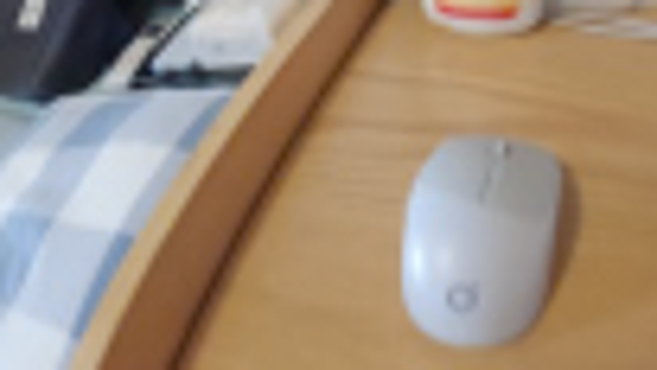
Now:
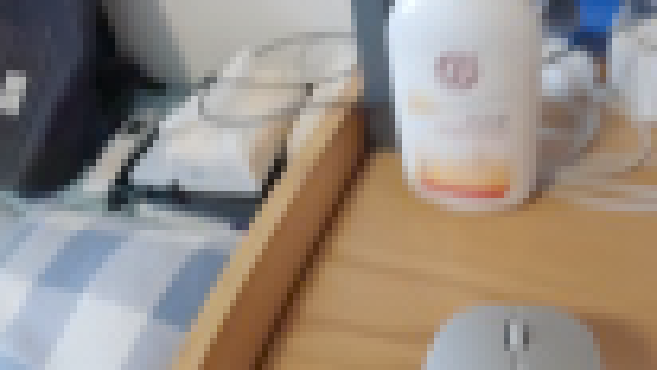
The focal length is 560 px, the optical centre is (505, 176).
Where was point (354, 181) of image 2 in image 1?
[373, 20]
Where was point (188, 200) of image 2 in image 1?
[208, 77]
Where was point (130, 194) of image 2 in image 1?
[150, 80]
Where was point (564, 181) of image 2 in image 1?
[567, 15]
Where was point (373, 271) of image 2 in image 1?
[391, 82]
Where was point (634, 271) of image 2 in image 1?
[634, 81]
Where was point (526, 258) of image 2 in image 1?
[534, 70]
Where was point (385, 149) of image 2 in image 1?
out of view
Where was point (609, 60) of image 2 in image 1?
out of view
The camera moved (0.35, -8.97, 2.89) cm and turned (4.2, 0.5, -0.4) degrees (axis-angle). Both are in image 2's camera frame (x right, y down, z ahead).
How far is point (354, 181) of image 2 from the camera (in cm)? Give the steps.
Same point in image 1: (373, 20)
Lens distortion: too large to triangulate
Estimated depth ≈ 37.2 cm
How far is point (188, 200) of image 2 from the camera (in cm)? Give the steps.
Same point in image 1: (208, 77)
Lens distortion: too large to triangulate
Estimated depth ≈ 49.1 cm
